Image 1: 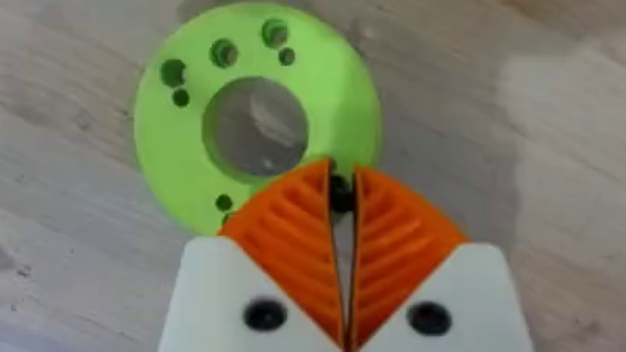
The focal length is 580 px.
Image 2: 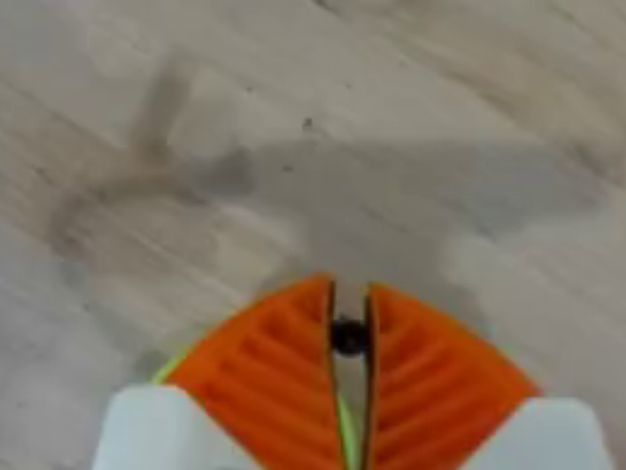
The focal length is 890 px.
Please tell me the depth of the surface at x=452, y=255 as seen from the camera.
About 14 inches from the camera.
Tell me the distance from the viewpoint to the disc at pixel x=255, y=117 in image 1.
Roughly 10 inches.
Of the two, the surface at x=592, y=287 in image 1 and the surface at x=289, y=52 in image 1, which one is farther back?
The surface at x=592, y=287 in image 1, I'd say.
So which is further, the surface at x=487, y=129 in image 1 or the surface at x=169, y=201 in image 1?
That would be the surface at x=487, y=129 in image 1.
